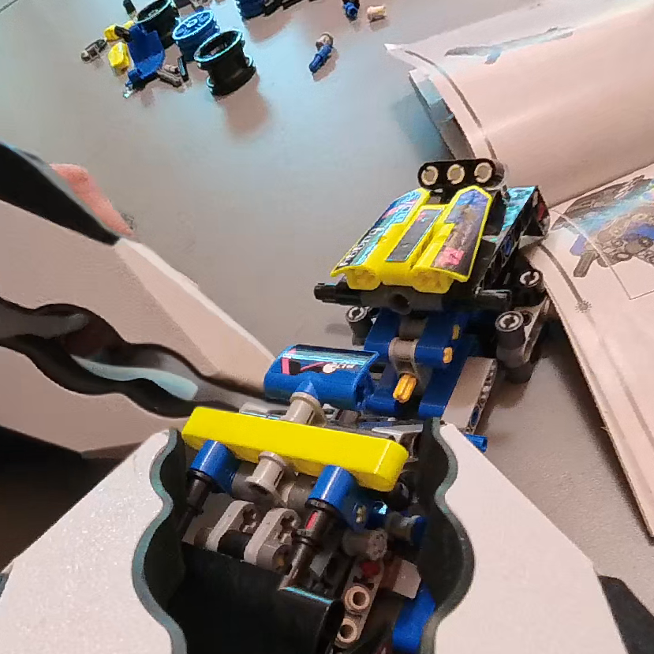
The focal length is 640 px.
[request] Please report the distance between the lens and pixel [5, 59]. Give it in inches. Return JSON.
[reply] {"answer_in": 26.6}
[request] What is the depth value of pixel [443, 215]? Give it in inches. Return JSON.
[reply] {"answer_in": 7.4}
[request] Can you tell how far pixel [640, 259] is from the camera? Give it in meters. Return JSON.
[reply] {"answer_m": 0.203}
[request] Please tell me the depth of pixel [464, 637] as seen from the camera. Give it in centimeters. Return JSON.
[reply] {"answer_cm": 7.4}
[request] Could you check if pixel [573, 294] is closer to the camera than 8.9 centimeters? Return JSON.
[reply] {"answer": false}
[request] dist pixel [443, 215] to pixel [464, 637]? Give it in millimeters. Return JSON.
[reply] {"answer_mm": 132}
